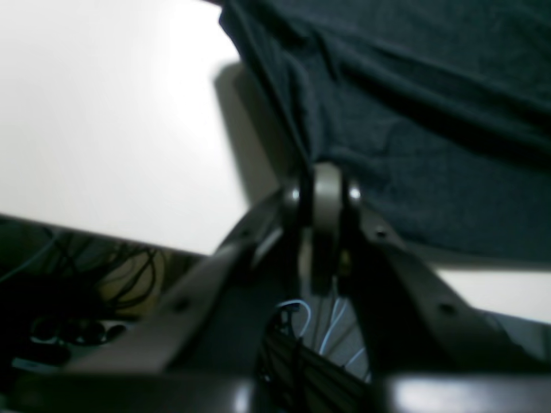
Guess how far the surface at (286, 362) is from the lens. A rough figure will do. Reply in plain English.
=> Its depth is about 47 centimeters.
I want to know how far the surface at (203, 102) is from the camera. A rough figure will do. Reply in plain English.
=> The depth is 14 centimeters.
Report the depth value at the surface at (512, 217). A rough figure will do. Reply in plain English.
=> About 17 centimeters.
Between the surface at (407, 36) and the surface at (286, 362), how far is it? A rough figure will do. Reply in plain English.
=> Just about 45 centimeters.
How far into the scene is the surface at (137, 343), counting from the camera? A rough figure will do. Reply in plain English.
=> Estimated at 6 centimeters.
